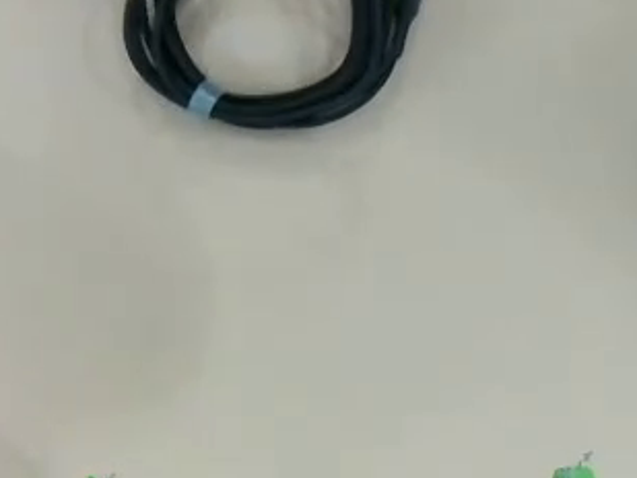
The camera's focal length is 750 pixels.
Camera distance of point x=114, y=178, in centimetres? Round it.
About 35 centimetres.
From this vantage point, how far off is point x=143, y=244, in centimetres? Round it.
Its depth is about 35 centimetres.
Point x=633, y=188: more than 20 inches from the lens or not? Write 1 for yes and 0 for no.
0
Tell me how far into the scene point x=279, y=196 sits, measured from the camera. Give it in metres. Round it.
It's about 0.36 metres away.
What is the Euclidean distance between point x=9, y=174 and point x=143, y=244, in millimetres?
Somewhere around 78 millimetres.
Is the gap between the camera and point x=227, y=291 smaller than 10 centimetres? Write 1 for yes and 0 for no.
0
